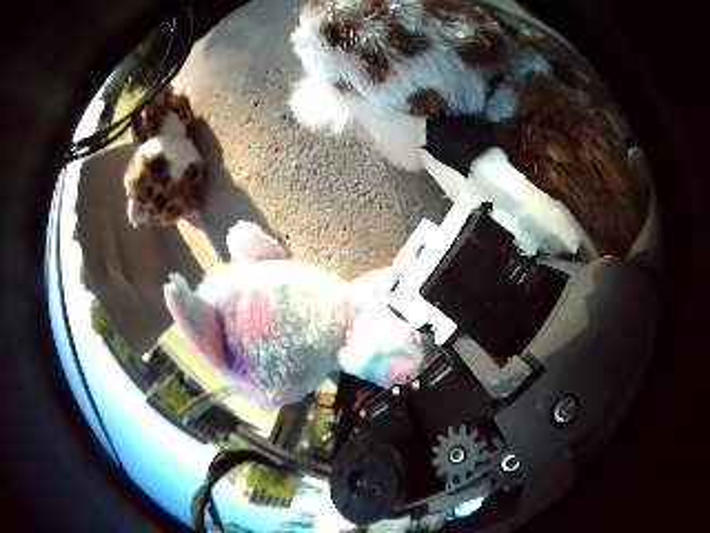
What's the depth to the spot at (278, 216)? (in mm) 124
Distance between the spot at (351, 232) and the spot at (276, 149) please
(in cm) 8.2
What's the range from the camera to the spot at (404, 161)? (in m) 0.092
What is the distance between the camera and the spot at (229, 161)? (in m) 0.107
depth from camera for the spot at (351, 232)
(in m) 0.121
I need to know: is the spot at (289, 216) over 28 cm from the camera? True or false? false
